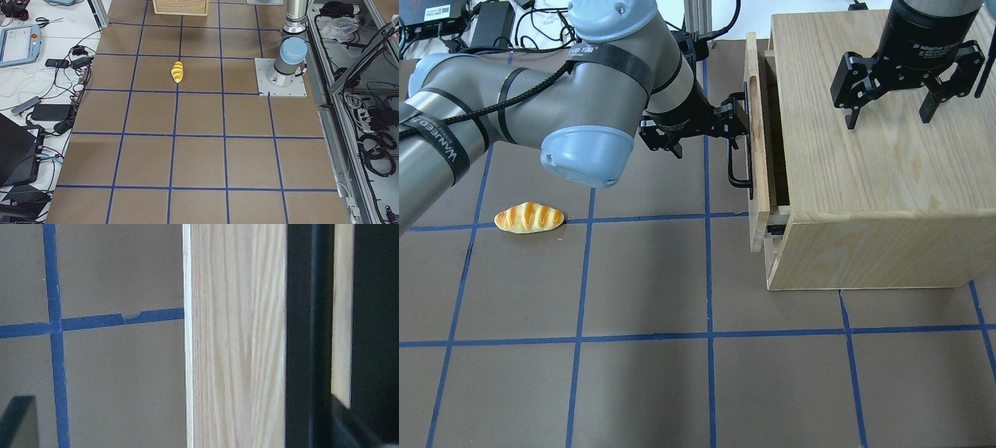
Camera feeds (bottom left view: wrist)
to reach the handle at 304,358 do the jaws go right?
Yes
